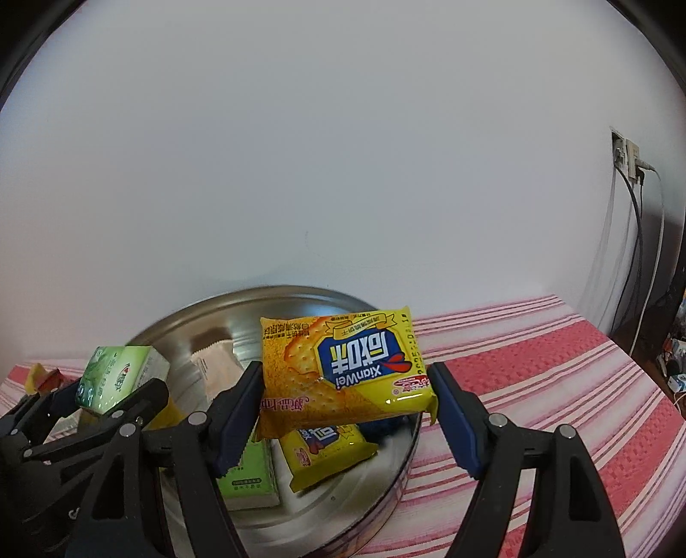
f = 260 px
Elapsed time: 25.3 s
(1) I want to know how far pixel x=290, y=160 is from the camera.
Solution: In this image, the depth of pixel x=290, y=160 is roughly 21.9 centimeters.
(2) Looking at this photo, what's the depth of pixel x=199, y=285?
Solution: From the lens, pixel x=199, y=285 is about 27.3 centimeters away.
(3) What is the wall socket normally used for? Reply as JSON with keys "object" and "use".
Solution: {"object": "wall socket", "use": "supplying electricity to plugged-in devices"}
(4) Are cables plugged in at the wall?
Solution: Yes, on the right.
(5) Along the viewing direction, how far away is the yellow XianWei cracker packet at x=343, y=374?
Solution: Seen from the camera, the yellow XianWei cracker packet at x=343, y=374 lies at a depth of 10.1 centimeters.
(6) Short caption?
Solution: Gripper holding a snack over a metal bowl
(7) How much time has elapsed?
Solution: The elapsed time is 25.3 s.
